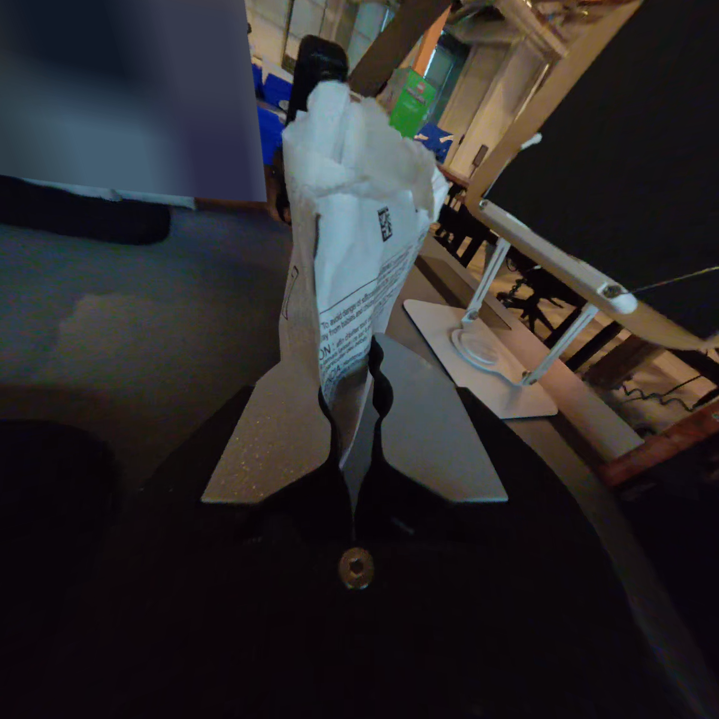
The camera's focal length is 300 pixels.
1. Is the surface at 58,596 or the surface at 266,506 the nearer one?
surface at 266,506
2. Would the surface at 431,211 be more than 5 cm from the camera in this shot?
yes
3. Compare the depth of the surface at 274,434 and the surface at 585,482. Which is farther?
surface at 585,482
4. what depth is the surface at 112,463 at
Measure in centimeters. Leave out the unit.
16.1
